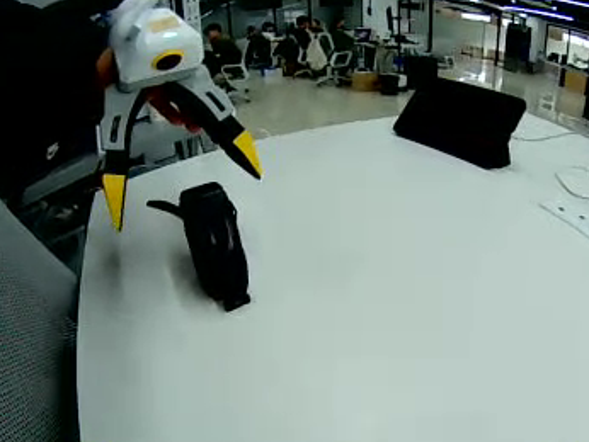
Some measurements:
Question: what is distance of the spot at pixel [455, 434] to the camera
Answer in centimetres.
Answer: 18

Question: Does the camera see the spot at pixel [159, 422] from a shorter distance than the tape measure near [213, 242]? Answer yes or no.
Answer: yes

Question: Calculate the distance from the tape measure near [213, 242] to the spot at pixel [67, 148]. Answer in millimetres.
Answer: 1025

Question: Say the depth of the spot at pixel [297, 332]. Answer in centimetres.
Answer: 27

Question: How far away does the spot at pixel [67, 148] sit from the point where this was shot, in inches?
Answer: 40

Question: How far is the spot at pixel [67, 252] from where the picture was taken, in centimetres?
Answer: 127

